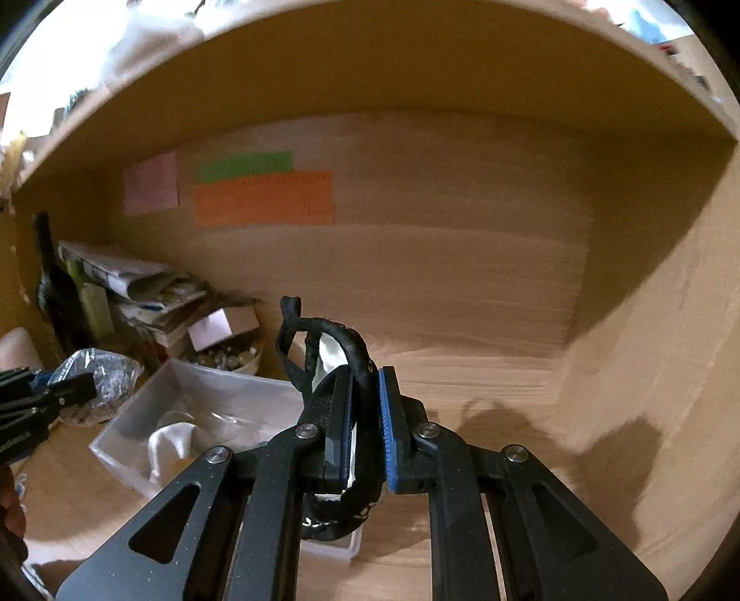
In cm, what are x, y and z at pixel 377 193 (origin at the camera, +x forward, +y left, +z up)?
(29.5, -1.5, 12.5)

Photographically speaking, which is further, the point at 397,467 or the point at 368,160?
the point at 368,160

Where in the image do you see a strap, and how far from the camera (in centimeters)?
(358, 353), 11.4 centimeters

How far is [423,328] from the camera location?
35.6cm

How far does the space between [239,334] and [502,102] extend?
15.36 inches

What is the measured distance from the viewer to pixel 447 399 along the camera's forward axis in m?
0.356

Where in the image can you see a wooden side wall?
(648, 324)

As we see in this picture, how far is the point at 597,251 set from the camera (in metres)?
0.245

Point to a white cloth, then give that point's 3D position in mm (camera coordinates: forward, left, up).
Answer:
(169, 446), at (201, 183, -131)

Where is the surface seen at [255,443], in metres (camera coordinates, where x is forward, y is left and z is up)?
(0.283, 0.123, -0.153)

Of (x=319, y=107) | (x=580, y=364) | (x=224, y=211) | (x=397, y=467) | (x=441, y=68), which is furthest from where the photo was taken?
(x=224, y=211)

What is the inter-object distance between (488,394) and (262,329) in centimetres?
33.4

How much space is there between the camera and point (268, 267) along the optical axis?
35.4 centimetres

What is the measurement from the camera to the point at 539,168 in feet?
0.808

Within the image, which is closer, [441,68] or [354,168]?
[441,68]

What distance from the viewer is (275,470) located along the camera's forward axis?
0.060m

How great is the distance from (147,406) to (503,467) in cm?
33.4

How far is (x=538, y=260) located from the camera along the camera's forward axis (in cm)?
29.2

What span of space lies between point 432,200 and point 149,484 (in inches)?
15.43

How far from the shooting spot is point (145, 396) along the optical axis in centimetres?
23.6
